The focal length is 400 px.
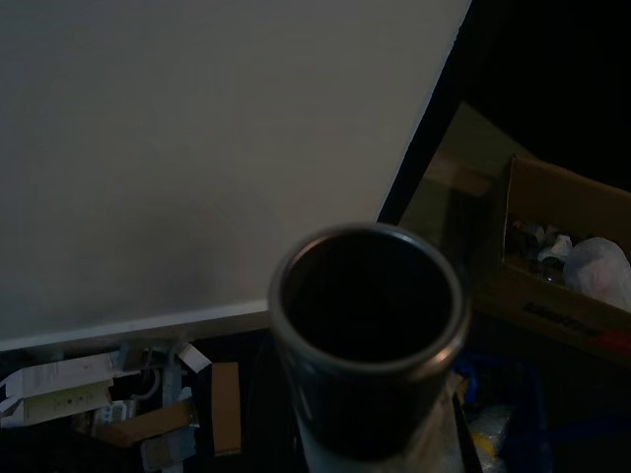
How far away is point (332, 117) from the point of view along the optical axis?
344 millimetres

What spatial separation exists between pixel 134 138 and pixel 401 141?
0.795 ft

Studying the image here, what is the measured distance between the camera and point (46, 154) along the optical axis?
30.9 cm

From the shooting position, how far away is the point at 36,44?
0.792 feet

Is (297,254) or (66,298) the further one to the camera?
(66,298)

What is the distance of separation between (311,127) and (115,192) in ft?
0.62

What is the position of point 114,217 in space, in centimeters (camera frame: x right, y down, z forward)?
(-20.2, -2.3, 38.7)

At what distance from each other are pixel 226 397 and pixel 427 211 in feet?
1.86

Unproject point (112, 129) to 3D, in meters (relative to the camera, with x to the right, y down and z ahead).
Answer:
(-0.161, -0.087, 0.304)

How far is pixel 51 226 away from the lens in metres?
0.38

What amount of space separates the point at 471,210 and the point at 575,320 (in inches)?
12.28

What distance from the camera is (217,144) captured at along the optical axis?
1.116 ft

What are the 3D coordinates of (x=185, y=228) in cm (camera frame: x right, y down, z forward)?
(-14.4, -1.3, 42.6)

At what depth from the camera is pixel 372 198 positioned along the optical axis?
0.46 m

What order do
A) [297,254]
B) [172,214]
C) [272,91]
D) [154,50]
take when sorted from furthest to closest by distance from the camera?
[172,214]
[272,91]
[154,50]
[297,254]

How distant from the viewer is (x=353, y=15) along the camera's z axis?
0.27m

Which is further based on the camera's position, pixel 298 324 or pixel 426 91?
pixel 426 91

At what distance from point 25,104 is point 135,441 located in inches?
19.04

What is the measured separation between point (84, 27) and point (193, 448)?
1.813ft

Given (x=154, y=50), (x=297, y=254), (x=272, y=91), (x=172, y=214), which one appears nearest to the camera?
(x=297, y=254)

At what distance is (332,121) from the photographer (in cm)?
34.7

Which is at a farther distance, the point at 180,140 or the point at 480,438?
the point at 480,438

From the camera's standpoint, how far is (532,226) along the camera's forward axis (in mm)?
799
